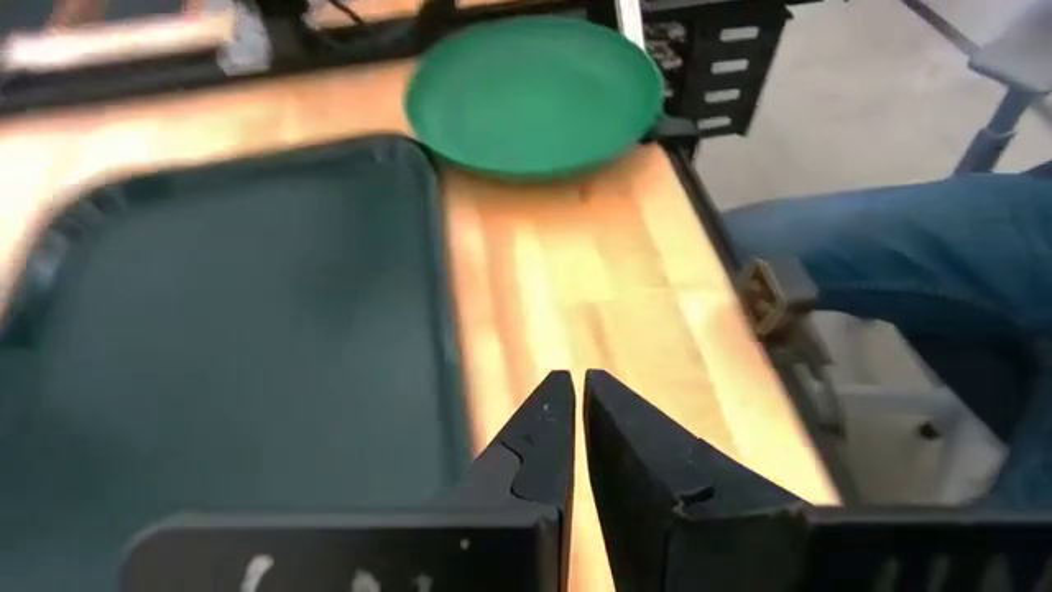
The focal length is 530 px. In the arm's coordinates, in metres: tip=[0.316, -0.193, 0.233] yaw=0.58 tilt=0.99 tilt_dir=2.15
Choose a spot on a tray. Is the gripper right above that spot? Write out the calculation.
Tray: pixel (232, 379)
Going straight down, the gripper lands at: (550, 589)
Error right in the image ≈ -0.231 m
Error up in the image ≈ 0.138 m
Image right, in the arm's axes = (cos(yaw), sin(yaw)) = (cos(0.58), sin(0.58)) = (0.836, 0.548)
Image up, in the arm's axes = (-sin(yaw), cos(yaw)) = (-0.548, 0.836)
Move = error right × image right + error up × image up = -0.231 × (0.836, 0.548) + 0.138 × (-0.548, 0.836) = (-0.269, -0.011) m
New position = tip + move = (0.316, -0.193) + (-0.269, -0.011) = (0.047, -0.204) m
Distance to move = √((-0.269)² + (-0.011)²) = 0.269 m
Lined up (within 0.02 m)? 0.269 ≥ 0.02, so no
